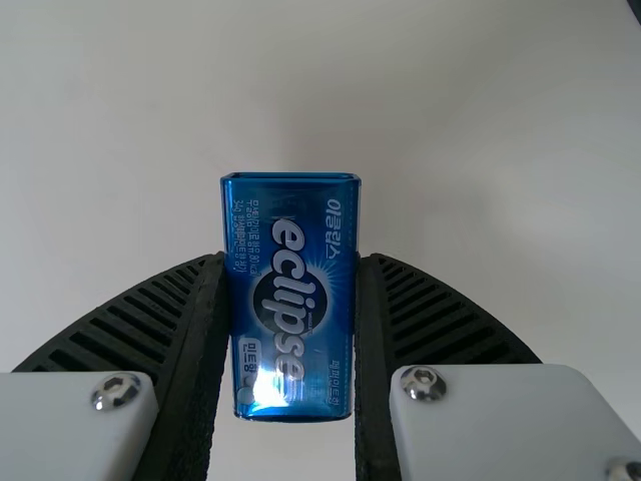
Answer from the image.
Q1. The blue box @ (290, 331) closer than 200 millimetres to the lens? Yes or no?
A1. Yes

Q2. How far off is point (351, 213) from whoever took this picture? A rough figure will do.
A2. Approx. 106 millimetres

Q3. Taking depth into account, what's the distance between the blue box @ (290, 331) and point (116, 424)? A rough figure will do.
A3. Approx. 60 millimetres

Q4. Which one's nearer, point (156, 148) or point (257, 395)?
A4. Point (257, 395)

Q5. How far away does point (116, 424) sit from the point where this was shot? A rough figure will do.
A5. Approx. 56 millimetres

Q6. Say the depth of point (392, 199). A rough figure will do.
A6. Approx. 171 millimetres

Q7. please estimate depth for point (260, 102)
A rough figure will do.
A7. Approx. 161 millimetres

